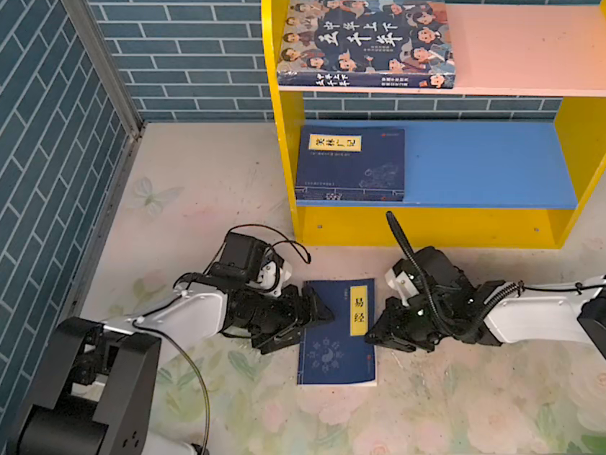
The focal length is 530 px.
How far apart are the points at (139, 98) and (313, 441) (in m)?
0.860
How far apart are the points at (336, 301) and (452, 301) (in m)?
0.278
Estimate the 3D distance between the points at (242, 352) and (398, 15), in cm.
60.6
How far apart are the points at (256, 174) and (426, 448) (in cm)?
63.5
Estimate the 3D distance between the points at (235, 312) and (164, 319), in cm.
16.2
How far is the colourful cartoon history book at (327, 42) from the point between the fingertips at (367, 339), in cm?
49.3
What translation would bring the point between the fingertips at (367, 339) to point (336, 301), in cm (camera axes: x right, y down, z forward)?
-5.6, -5.0, 6.0
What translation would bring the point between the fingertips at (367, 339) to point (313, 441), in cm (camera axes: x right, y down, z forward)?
-8.2, 12.6, -8.9
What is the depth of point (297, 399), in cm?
85.0
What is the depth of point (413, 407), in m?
0.839
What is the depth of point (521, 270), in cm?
100.3
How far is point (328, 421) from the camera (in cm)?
82.5
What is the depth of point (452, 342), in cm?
89.9
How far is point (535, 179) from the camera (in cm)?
95.5
